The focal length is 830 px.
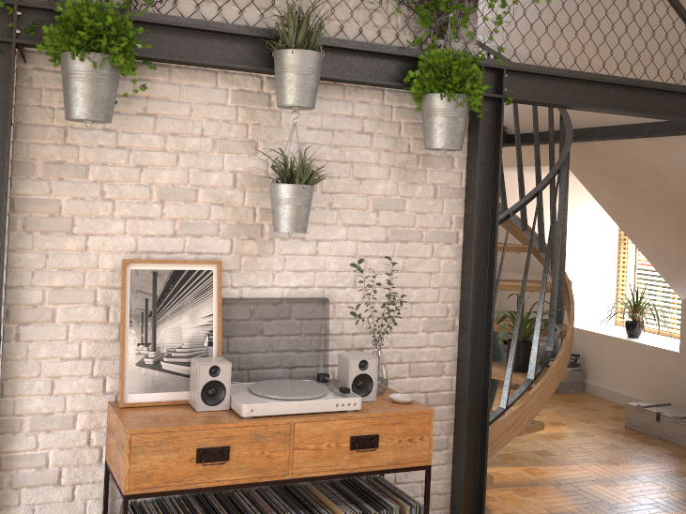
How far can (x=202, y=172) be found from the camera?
11.5 ft

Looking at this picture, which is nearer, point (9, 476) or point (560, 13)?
point (9, 476)

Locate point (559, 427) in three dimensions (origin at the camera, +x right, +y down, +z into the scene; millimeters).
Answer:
(1822, 1425, 7135)

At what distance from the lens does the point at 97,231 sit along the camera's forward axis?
3.34m

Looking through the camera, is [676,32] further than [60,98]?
Yes

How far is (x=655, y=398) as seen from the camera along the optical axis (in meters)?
7.74

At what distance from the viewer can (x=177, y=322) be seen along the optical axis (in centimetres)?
343

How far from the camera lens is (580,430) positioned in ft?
23.2

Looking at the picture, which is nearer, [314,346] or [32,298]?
[32,298]

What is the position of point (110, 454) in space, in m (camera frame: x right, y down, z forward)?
(-0.91, 0.77, 3.30)

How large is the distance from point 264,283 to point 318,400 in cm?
60

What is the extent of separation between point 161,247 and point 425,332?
1338mm

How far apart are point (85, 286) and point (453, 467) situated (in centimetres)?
197

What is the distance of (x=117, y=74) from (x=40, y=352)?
113 cm

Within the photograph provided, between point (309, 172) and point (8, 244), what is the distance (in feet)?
3.97

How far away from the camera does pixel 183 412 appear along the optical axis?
328cm

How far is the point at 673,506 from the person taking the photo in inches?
211

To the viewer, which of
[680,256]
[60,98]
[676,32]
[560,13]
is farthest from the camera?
[680,256]

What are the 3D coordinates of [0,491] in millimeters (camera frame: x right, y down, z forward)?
(-1323, 901, 3278)

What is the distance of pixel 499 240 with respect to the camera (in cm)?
915

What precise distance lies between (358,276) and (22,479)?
163cm

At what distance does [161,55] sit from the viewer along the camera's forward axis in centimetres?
329

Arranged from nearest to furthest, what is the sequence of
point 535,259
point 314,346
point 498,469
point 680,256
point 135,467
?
1. point 135,467
2. point 314,346
3. point 498,469
4. point 680,256
5. point 535,259
